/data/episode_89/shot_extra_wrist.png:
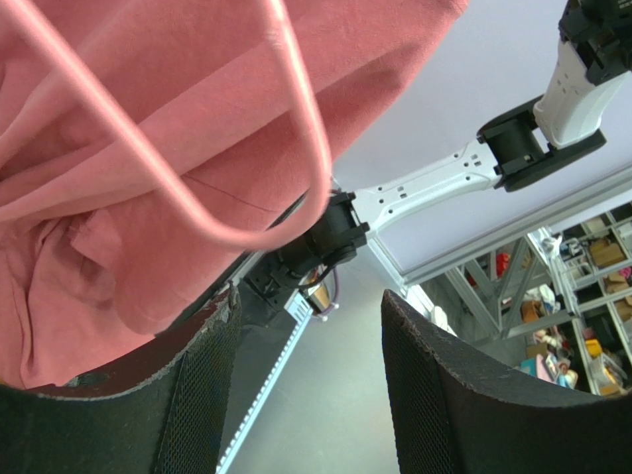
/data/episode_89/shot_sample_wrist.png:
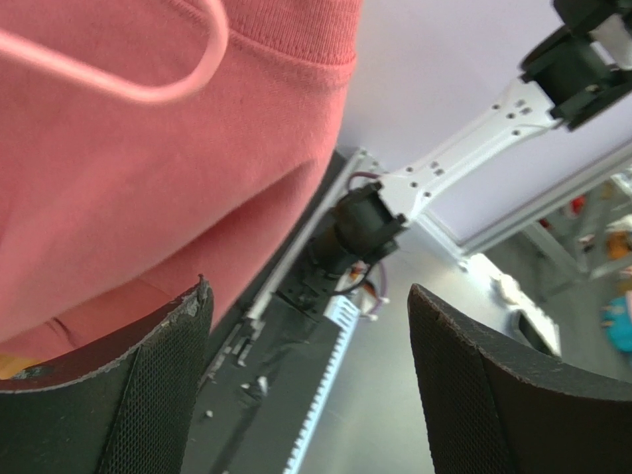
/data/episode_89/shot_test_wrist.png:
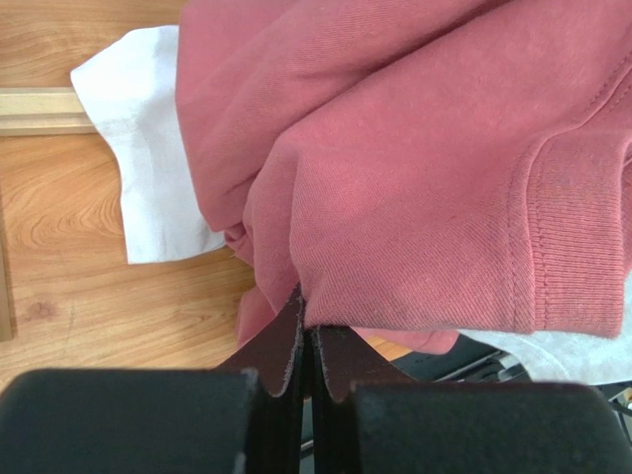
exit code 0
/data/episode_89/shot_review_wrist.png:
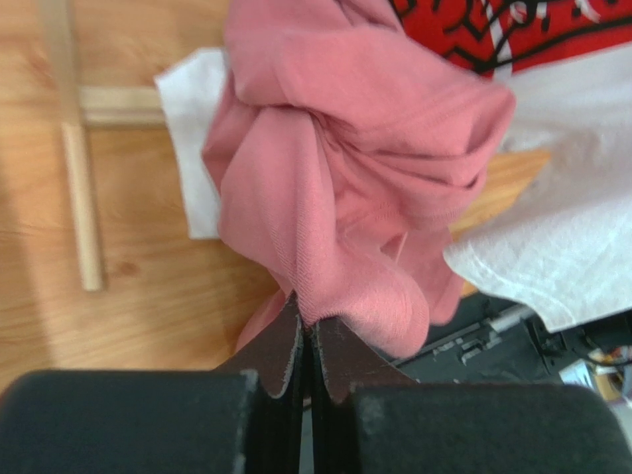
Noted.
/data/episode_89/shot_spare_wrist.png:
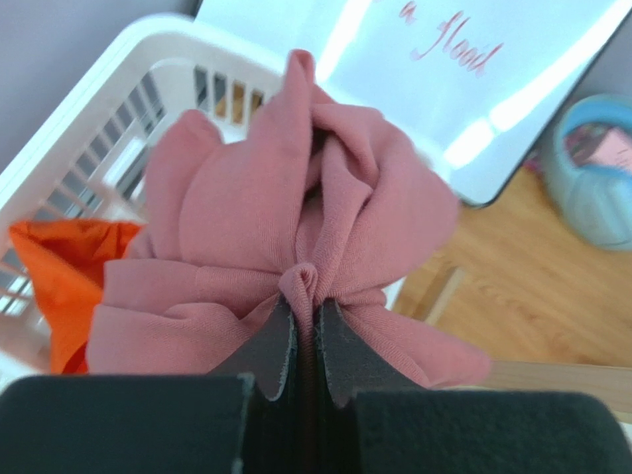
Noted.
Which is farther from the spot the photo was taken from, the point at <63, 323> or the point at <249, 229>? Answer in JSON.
{"value": "point at <63, 323>"}

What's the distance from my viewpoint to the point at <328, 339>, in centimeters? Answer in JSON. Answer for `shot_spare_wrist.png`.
{"value_cm": 9.6}

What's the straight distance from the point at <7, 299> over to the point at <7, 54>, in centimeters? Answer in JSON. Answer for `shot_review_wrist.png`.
{"value_cm": 18.9}

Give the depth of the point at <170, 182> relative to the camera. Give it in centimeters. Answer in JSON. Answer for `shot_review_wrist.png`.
{"value_cm": 35.9}

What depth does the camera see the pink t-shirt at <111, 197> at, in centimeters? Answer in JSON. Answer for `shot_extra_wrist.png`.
{"value_cm": 28.0}

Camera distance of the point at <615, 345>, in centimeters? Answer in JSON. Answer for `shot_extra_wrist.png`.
{"value_cm": 420.0}

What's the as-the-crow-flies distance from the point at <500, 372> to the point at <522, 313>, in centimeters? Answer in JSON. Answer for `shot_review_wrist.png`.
{"value_cm": 7.6}

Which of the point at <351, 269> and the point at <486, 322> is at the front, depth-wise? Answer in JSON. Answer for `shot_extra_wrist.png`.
{"value": "point at <351, 269>"}

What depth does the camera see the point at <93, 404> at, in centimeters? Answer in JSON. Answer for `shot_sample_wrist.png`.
{"value_cm": 7.0}

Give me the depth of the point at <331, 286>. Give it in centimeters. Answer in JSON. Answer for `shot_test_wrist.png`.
{"value_cm": 11.8}

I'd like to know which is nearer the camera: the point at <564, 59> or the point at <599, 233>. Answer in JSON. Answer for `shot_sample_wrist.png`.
{"value": "point at <564, 59>"}

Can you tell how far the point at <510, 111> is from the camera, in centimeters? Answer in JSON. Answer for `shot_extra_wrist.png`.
{"value_cm": 56.1}

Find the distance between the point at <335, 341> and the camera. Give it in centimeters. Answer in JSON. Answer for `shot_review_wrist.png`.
{"value_cm": 9.5}

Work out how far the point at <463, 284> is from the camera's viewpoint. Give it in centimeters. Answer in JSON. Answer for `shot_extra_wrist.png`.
{"value_cm": 308.0}

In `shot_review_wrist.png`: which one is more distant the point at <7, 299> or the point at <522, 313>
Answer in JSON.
{"value": "point at <522, 313>"}

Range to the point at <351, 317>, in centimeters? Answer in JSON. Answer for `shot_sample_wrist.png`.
{"value_cm": 58.3}

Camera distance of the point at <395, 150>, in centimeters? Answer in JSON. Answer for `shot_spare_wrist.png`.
{"value_cm": 15.8}

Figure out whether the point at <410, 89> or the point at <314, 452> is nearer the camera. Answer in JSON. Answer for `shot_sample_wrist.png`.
{"value": "point at <314, 452>"}

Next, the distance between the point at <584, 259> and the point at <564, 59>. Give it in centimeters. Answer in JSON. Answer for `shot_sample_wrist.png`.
{"value_cm": 310.3}

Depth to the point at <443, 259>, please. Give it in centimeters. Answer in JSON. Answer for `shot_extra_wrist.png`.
{"value_cm": 91.1}

